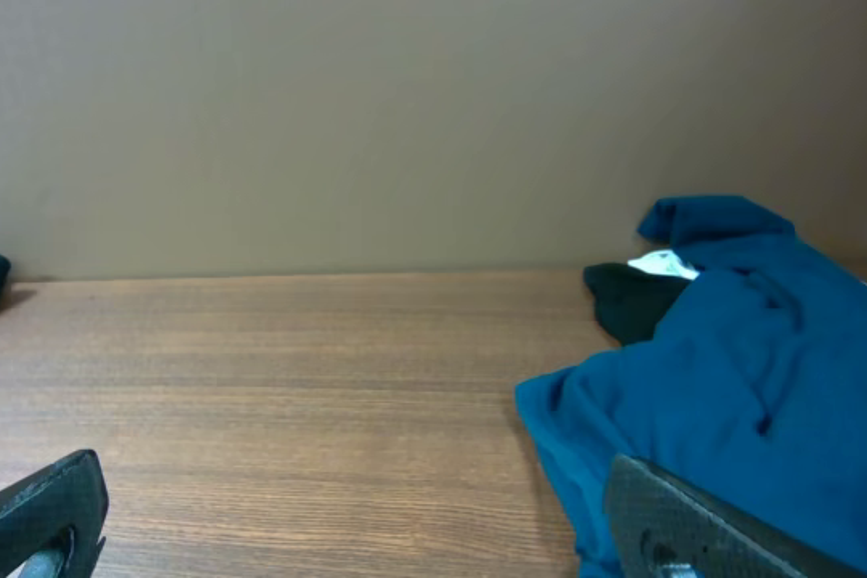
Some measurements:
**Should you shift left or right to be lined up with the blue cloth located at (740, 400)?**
Right.

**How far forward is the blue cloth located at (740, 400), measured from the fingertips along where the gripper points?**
211 millimetres.

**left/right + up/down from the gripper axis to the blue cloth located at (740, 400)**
248 millimetres to the right, 139 millimetres down.

